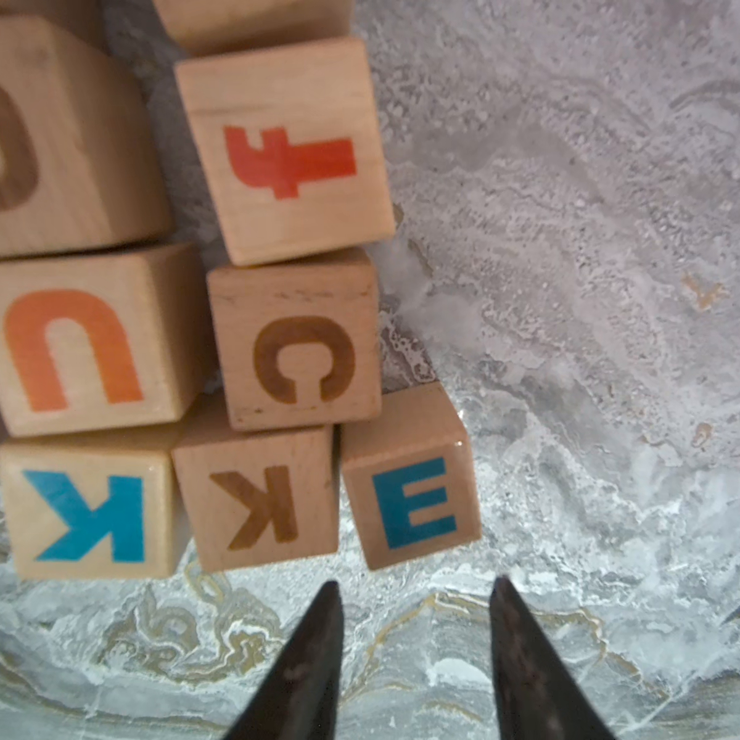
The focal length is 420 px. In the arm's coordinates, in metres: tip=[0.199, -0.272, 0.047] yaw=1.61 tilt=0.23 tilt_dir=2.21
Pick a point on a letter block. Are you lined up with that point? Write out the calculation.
Letter block: pixel (280, 106)
Going straight down, the gripper lands at: (396, 497)
Gap right in the picture ≈ -0.020 m
Gap up in the picture ≈ 0.093 m
Picture right, in the arm's axes = (cos(yaw), sin(yaw)) = (cos(1.61), sin(1.61)) = (-0.039, 0.999)
Picture up, in the arm's axes = (-sin(yaw), cos(yaw)) = (-0.999, -0.039)
Move = gap right × picture right + gap up × picture up = -0.020 × (-0.039, 0.999) + 0.093 × (-0.999, -0.039) = (-0.092, -0.024) m
Goal = tip + move = (0.199, -0.272) + (-0.092, -0.024) = (0.107, -0.296) m
Distance to move = √((-0.092)² + (-0.024)²) = 0.095 m
Lined up (within 0.02 m)? 0.095 ≥ 0.02, so no
